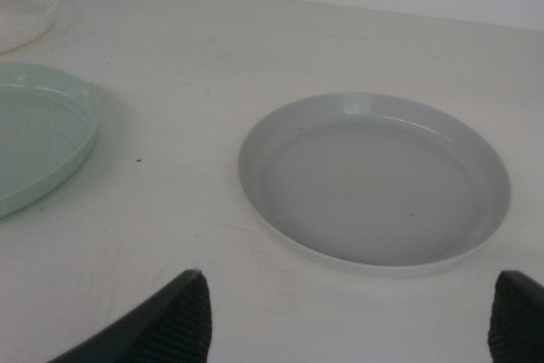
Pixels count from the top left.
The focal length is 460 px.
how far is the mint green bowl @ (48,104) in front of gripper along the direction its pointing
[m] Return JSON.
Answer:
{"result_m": 0.264}
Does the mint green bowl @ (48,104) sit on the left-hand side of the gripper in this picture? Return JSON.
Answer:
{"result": true}
